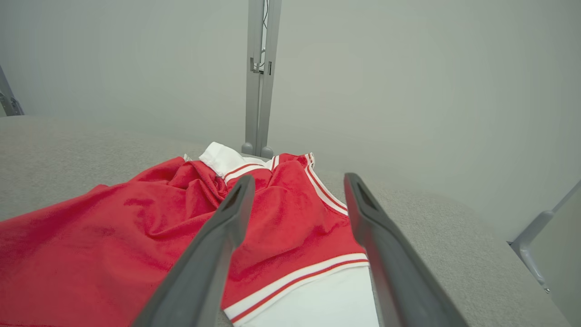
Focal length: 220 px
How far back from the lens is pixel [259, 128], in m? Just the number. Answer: 0.729
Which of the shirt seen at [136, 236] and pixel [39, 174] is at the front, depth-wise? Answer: shirt seen at [136, 236]
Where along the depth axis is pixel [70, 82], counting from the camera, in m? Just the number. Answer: 0.760
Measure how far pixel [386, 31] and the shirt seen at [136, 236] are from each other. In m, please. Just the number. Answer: 0.639
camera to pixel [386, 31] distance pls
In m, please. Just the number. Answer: 0.540
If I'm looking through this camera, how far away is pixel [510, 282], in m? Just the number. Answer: 0.283
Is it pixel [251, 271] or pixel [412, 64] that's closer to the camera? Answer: pixel [251, 271]
